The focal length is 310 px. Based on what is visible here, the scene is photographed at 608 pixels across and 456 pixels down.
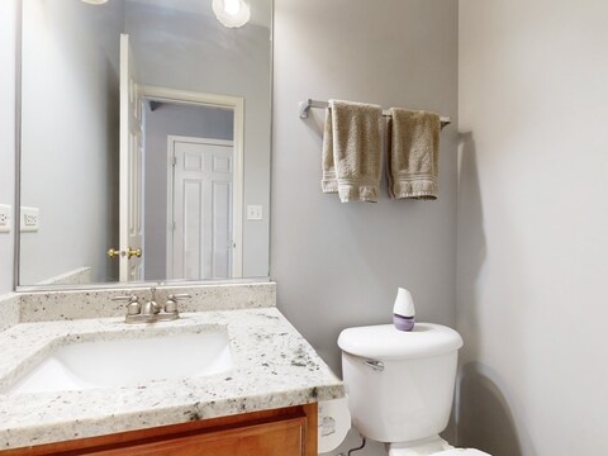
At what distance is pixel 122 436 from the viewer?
460mm

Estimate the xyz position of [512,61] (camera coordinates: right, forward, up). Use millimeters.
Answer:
(757, 1191, 610)

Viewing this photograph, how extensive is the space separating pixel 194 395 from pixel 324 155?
89 cm

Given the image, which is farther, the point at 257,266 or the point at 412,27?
the point at 412,27

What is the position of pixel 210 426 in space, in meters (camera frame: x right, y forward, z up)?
(-0.15, 0.51, -0.33)

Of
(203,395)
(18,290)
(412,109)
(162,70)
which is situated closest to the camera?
(203,395)

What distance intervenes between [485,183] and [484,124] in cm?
24

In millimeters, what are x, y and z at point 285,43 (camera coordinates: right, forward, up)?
(-73, 1176, 693)

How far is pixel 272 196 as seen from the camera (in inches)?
45.9

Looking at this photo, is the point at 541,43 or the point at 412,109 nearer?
the point at 541,43

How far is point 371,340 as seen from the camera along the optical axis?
3.50 ft

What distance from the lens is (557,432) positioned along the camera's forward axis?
1.02 metres

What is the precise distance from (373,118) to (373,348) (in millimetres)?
812

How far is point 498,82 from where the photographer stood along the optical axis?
4.08ft

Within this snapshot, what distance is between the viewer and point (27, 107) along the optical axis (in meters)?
0.91

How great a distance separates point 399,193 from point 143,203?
0.94 metres

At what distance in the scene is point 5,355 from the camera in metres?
0.65

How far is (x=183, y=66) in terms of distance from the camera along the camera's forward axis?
109 centimetres

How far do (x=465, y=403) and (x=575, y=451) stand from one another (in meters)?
0.41

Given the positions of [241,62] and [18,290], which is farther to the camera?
[241,62]

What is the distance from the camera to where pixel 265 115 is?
1159 mm

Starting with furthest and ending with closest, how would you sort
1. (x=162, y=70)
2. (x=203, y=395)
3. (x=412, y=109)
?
(x=412, y=109)
(x=162, y=70)
(x=203, y=395)

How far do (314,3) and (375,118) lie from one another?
0.51 meters
